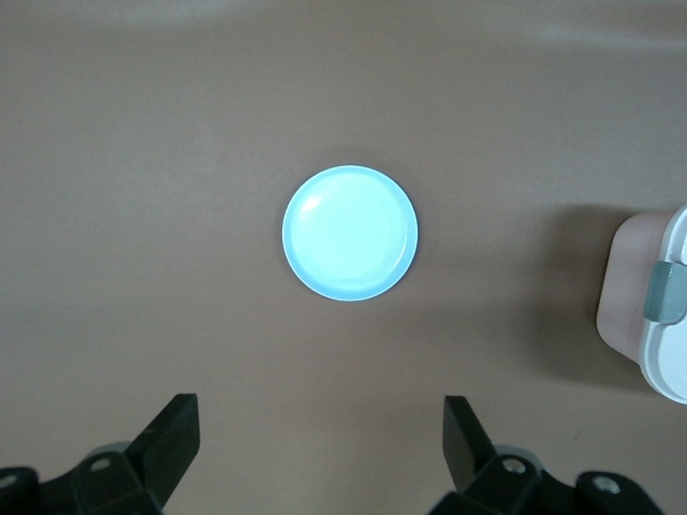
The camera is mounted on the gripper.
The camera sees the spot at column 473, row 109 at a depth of 57.1 centimeters.
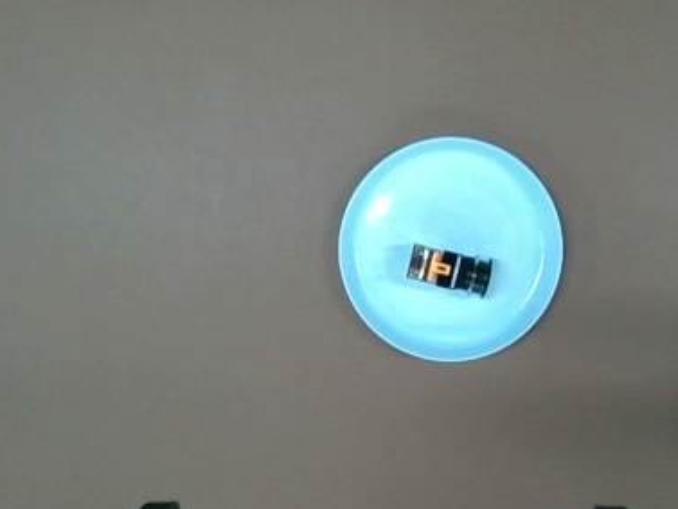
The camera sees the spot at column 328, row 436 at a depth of 61.0 centimeters.
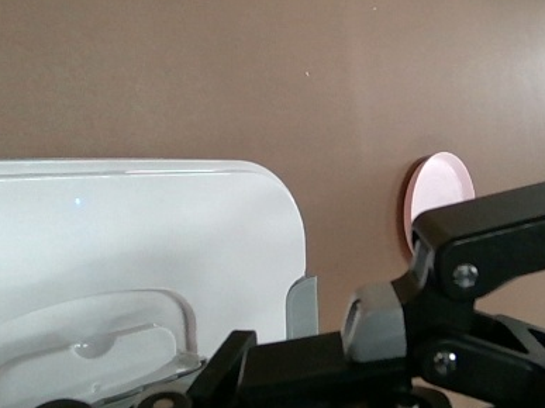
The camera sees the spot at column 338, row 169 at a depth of 65.9 centimeters.
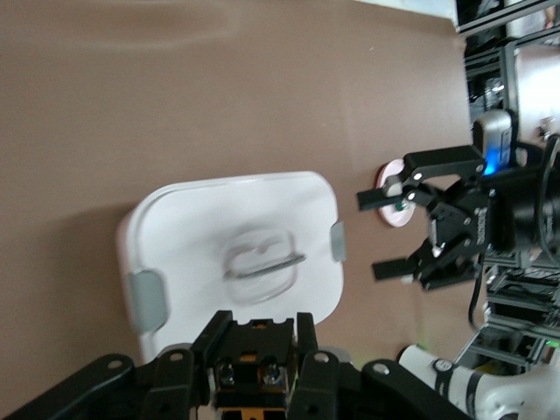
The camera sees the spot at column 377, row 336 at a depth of 90.6 centimeters.
